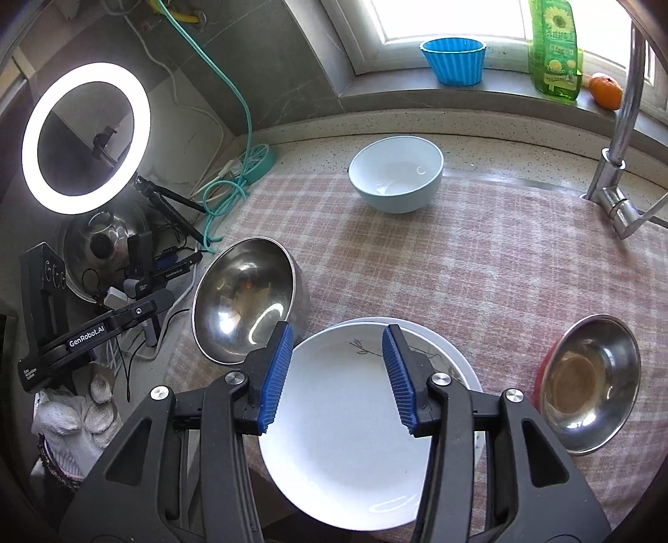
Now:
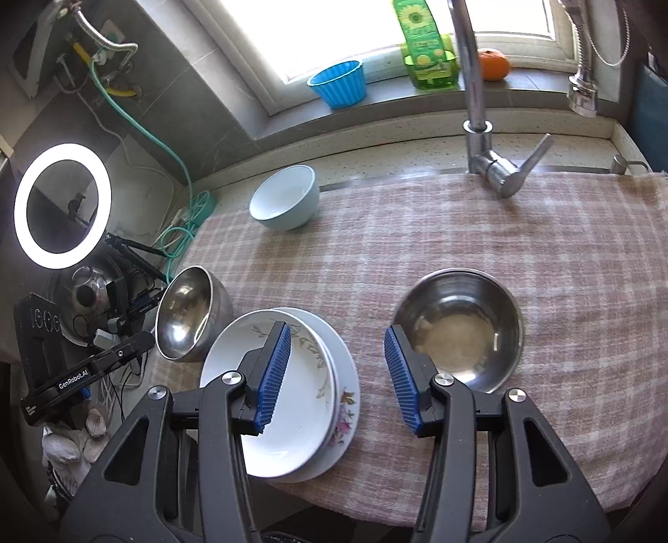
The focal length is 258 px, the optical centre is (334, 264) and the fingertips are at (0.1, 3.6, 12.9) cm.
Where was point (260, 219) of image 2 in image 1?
[367, 193]
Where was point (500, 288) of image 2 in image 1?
[626, 336]
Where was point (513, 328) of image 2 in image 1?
[627, 378]
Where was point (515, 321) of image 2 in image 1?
[633, 372]
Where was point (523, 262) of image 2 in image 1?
[628, 310]
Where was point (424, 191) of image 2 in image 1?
[550, 207]
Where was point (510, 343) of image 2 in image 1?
[624, 392]
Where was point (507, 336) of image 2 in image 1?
[622, 385]
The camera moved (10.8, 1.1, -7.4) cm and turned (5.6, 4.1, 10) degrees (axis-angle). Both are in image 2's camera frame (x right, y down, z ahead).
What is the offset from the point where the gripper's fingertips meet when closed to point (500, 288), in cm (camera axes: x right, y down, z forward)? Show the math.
In image 1: (626, 336)
Lens distortion: too large to triangulate
Estimated depth ≈ 17.4 cm
Right of the camera ≈ 13.1 cm
Down from the camera ≈ 1.9 cm
From the fingertips = (right, down, depth) − fingertips = (13.1, 1.9, 17.4) − (0.1, 3.6, 12.9) = (13.0, -1.7, 4.5) cm
Between the fingers? no
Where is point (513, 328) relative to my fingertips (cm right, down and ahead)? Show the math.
In image 1: (627, 378)
Lens distortion: too large to triangulate
Estimated depth ≈ 16.1 cm
Right of the camera ≈ 13.9 cm
Down from the camera ≈ 5.0 cm
From the fingertips = (right, down, depth) − fingertips = (13.9, 5.0, 16.1) − (0.1, 3.6, 12.9) = (13.8, 1.4, 3.2) cm
Between the fingers? no
